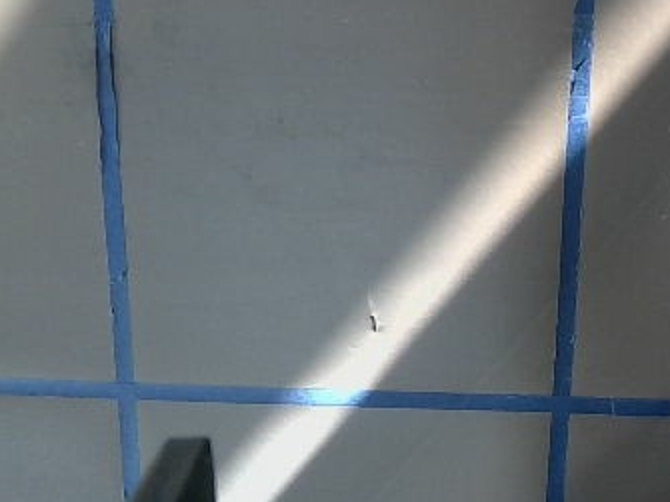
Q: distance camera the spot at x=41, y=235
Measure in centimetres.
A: 50.6 centimetres.
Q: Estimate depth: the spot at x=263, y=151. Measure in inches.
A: 18.8 inches.
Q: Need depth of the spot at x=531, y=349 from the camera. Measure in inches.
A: 19.2 inches.
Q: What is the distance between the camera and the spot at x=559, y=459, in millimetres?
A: 504 millimetres.
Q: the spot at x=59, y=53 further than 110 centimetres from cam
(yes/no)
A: No.
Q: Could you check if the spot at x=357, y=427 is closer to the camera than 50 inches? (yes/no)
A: Yes.
